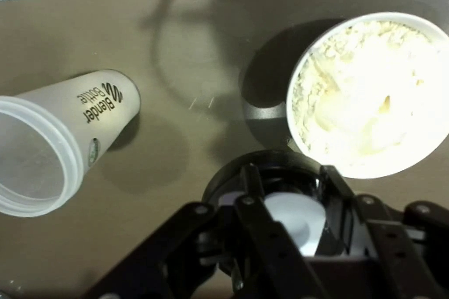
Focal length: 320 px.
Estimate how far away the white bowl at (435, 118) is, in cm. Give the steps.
Actual span ~ 16.6 cm
Opposite edges: (304, 53), (448, 133)
Span in pixels = sqrt((448 - 304)**2 + (133 - 53)**2) = 165 px
Depth = focal length * actual span / span in pixels = 320 * 16.6 / 165 = 32.2 cm
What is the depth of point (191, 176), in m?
0.442
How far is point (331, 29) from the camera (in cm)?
28.6
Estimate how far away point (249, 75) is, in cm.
37.7
